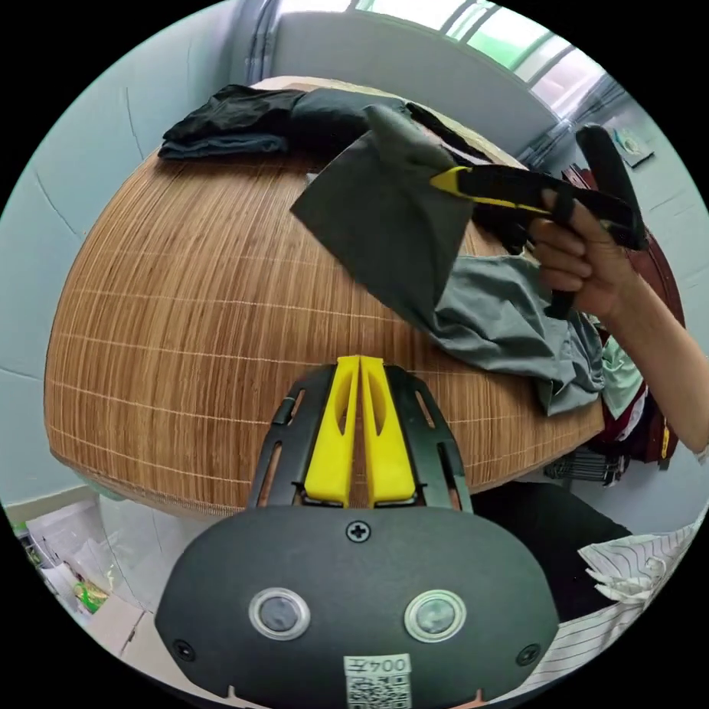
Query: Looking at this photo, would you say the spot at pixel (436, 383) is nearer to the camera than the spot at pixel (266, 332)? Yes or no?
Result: No.
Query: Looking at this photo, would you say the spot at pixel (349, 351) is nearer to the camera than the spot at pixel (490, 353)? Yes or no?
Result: Yes.
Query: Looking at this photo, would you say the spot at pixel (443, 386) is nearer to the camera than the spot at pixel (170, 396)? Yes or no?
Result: No.
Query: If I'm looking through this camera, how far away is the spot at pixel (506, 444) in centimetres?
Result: 31.0cm.
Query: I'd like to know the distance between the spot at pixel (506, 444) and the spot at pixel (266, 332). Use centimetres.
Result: 43.1cm.
